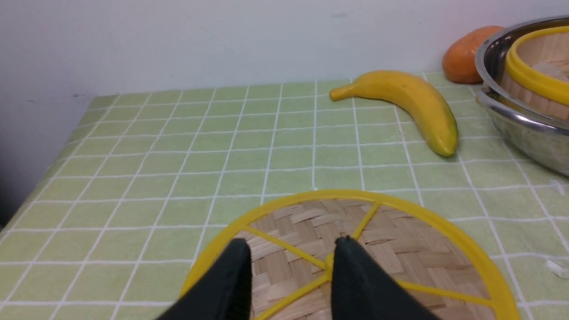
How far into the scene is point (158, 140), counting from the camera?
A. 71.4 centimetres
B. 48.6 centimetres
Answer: B.
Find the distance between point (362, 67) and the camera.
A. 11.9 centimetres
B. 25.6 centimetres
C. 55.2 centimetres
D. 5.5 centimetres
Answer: C.
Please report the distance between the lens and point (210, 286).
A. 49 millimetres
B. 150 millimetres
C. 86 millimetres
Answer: C.
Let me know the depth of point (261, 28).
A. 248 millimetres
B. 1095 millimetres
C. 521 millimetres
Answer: C.
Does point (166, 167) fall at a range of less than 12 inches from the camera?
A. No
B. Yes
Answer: A.
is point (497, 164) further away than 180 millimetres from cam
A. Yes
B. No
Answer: A.
